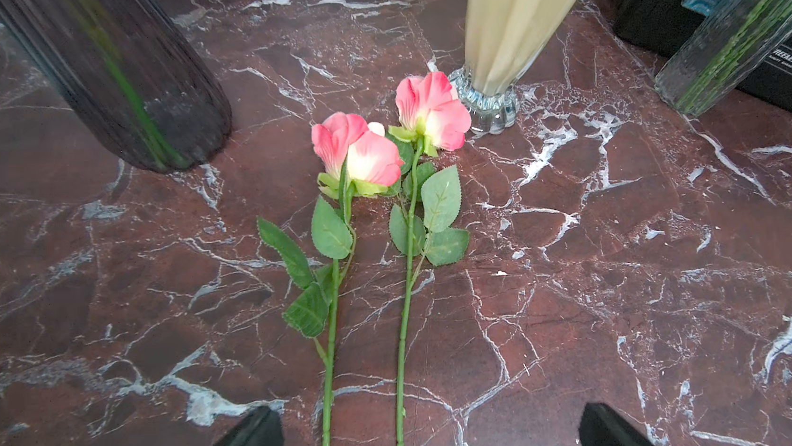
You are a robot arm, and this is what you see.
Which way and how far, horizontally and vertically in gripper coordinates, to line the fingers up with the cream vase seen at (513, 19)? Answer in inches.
The alignment correction needed for the cream vase seen at (513, 19) in the gripper's frame is 2.5 in to the right and 4.6 in up.

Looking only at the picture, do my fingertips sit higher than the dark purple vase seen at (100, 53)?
No.

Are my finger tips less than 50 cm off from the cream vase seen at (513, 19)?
Yes.

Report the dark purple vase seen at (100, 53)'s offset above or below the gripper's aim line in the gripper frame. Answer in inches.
In the gripper's own frame, the vertical correction needed to align with the dark purple vase seen at (100, 53) is 3.7 in up.

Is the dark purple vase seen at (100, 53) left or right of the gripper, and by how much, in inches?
Looks like 8.3 in to the left.

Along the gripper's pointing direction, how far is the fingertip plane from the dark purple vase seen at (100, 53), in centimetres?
The dark purple vase seen at (100, 53) is 16.9 cm ahead.

